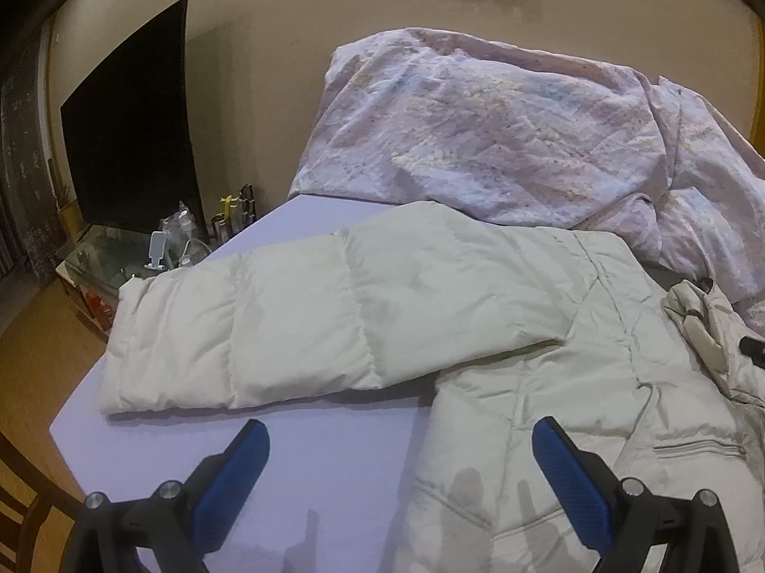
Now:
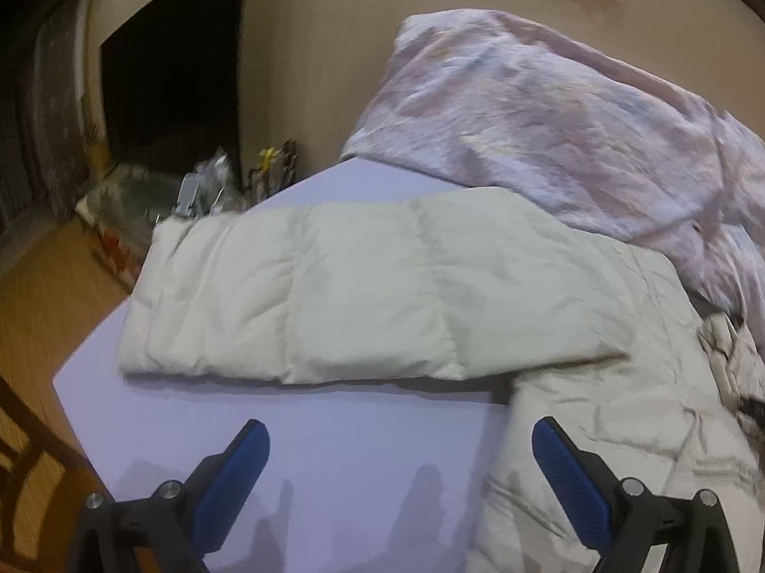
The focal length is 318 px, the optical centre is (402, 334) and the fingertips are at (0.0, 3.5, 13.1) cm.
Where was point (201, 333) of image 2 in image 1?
[161, 374]
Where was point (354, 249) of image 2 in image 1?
[285, 284]
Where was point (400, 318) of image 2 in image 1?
[322, 340]
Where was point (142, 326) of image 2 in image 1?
[116, 374]
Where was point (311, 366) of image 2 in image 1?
[248, 391]
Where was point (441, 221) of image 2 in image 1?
[364, 245]
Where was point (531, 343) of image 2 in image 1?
[445, 345]
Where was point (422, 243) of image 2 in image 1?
[348, 268]
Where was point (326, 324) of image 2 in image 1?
[260, 354]
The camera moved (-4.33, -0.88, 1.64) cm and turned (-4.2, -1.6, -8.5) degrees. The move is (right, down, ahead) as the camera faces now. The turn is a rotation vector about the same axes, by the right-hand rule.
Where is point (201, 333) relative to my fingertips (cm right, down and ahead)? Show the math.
In image 1: (161, 374)
Lens distortion: too large to triangulate
Estimated depth ≈ 15.3 cm
Right of the camera ≈ -11.3 cm
Down from the camera ≈ 0.0 cm
Offset = (right, down, depth) - fingertips = (-11.3, 0.0, 15.3) - (0.0, 3.5, 13.1) = (-11.3, -3.5, 2.2) cm
Would the fingertips close on that exact spot? no
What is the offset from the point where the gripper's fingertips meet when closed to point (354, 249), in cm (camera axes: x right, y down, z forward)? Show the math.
In image 1: (285, 284)
Lens distortion: too large to triangulate
Estimated depth ≈ 21.7 cm
Right of the camera ≈ -3.4 cm
Down from the camera ≈ -6.0 cm
Offset = (right, down, depth) - fingertips = (-3.4, -6.0, 21.7) - (0.0, 3.5, 13.1) = (-3.4, -9.5, 8.6) cm
Would the fingertips close on that exact spot? no
